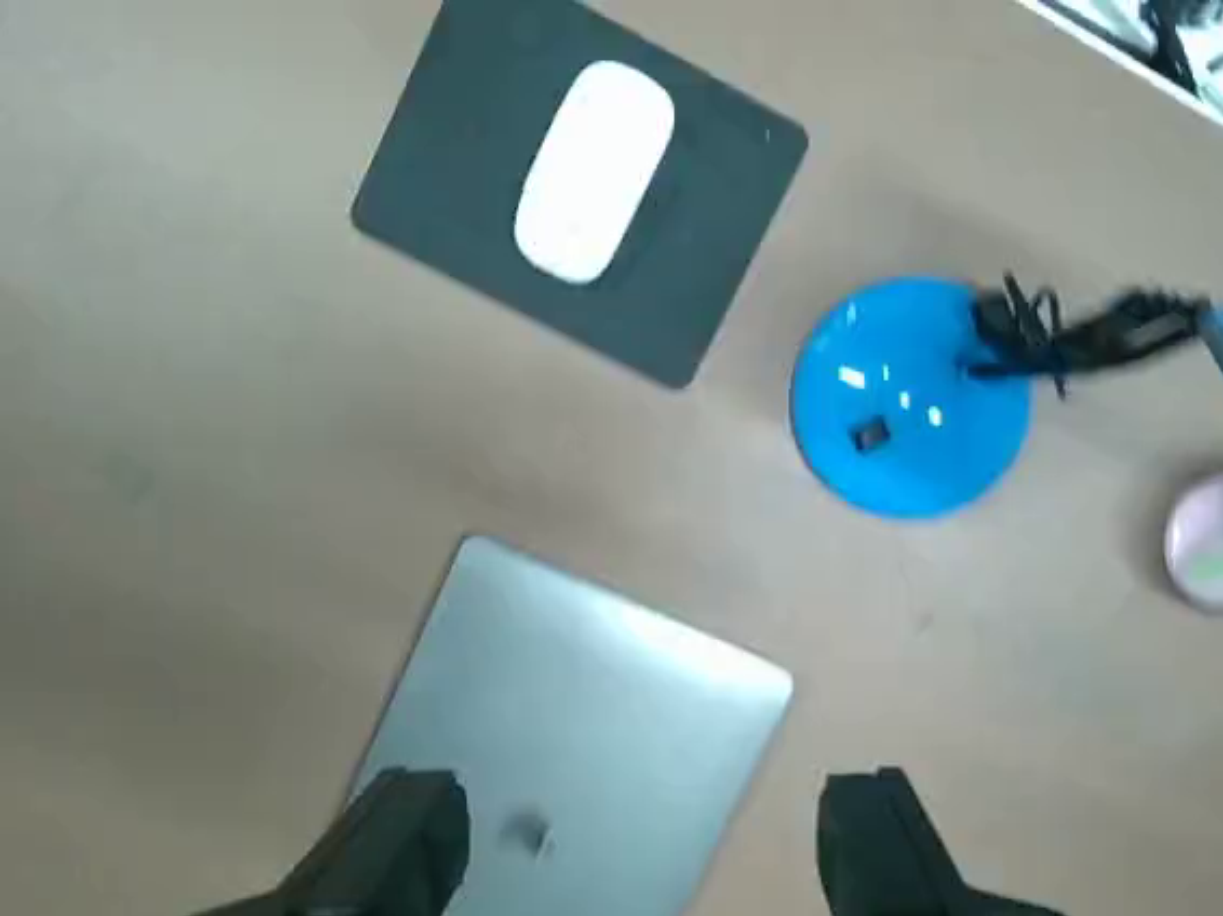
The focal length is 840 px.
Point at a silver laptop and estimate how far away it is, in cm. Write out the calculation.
Position in the image: (601, 733)
Opposite edges: (372, 744), (693, 890)
Apparent size = √((693 − 372)² + (890 − 744)²) = 353 px
Physical size ≈ 21.5 cm
Distance from the camera = focal length × physical size ÷ apparent size = 840 × 21.5 ÷ 353 = 51.2 cm
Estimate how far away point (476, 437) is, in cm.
47.3
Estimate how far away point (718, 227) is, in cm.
46.3
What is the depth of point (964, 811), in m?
0.522
